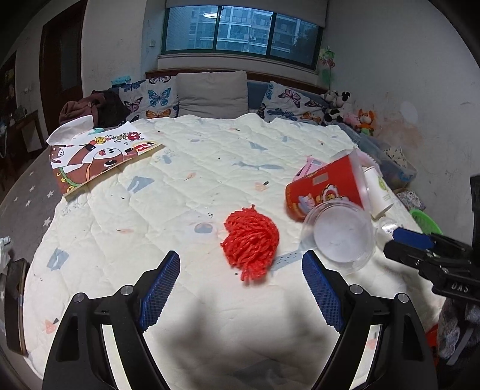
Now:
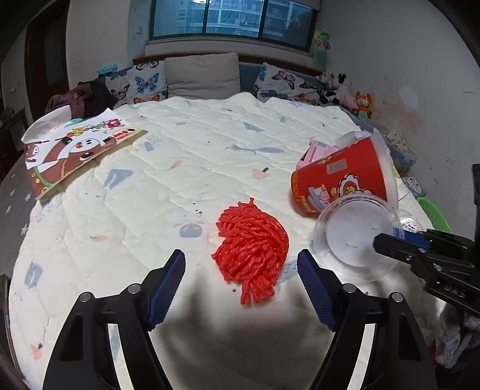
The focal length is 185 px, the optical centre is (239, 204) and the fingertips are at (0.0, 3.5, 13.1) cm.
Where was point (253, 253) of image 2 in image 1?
[251, 241]
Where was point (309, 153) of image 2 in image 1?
[305, 169]
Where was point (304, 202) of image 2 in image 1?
[295, 209]
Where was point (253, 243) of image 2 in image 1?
[252, 233]
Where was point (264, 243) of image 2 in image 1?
[260, 233]
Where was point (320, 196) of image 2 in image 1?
[307, 203]
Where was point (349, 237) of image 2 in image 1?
[332, 236]
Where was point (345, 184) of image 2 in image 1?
[327, 193]
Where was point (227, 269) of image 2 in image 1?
[231, 254]
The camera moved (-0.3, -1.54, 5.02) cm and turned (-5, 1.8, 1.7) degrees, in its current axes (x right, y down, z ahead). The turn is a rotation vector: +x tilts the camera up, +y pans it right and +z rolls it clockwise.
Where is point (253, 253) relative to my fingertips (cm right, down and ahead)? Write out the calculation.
Match in image 1: (251, 241)
Lens distortion: small
Without the rotation = (251, 241) rotated by (5, -1.8, -1.7) degrees = (246, 224)
Disparity in y = 224 - 253 = -29 px
Pixels from centre = 224 - 204 = 20 px
Depth = (focal length * move down - pixels from centre * move ahead) / disparity = (185 * (-1.54) - 20 * 5.02) / (-29) = (-284.9 - 100.4) / (-29) = -385.3 / (-29) = 13.3 cm
Right of the camera = (x - centre x) * depth / focal length = (253 - 239) * 13.3 / 185 = 1.0 cm
Down from the camera = (y - centre y) * depth / focal length = (253 - 204) * 13.3 / 185 = 3.5 cm
From the fingertips = (right, down, depth) - fingertips = (1.0, 3.5, 13.3) - (0.0, 3.5, 13.1) = (1.0, 0.0, 0.2) cm
Is that point where the fingertips would close? yes
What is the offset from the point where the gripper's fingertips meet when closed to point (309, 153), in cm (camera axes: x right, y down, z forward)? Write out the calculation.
Match in image 1: (305, 169)
Lens distortion: too large to triangulate
Depth by eye ~ 28.2 cm
Right of the camera ~ 11.6 cm
Down from the camera ~ -8.4 cm
From the fingertips = (right, down, depth) - fingertips = (11.6, -8.4, 28.2) - (0.0, 3.5, 13.1) = (11.6, -11.9, 15.1) cm
Is that point where the fingertips would close? no
